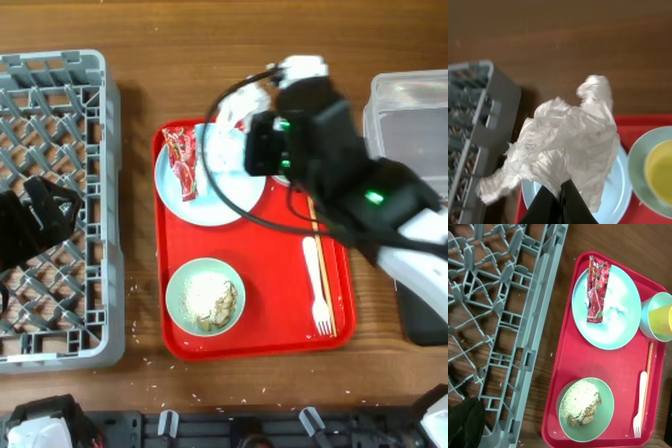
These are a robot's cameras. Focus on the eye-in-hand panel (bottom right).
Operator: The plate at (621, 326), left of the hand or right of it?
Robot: Right.
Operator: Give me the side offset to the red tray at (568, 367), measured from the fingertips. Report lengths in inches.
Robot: Looks like 1.1 inches left.
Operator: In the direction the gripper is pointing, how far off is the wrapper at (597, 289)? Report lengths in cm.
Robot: The wrapper at (597, 289) is 34.4 centimeters ahead.
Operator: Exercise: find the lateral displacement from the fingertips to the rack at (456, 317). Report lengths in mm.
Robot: Around 199 millimeters left.
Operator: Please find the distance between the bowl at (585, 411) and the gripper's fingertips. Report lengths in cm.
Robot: About 33.9 centimeters straight-line.
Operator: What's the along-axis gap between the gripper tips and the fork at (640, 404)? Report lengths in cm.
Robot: About 30.1 centimeters, forward only.
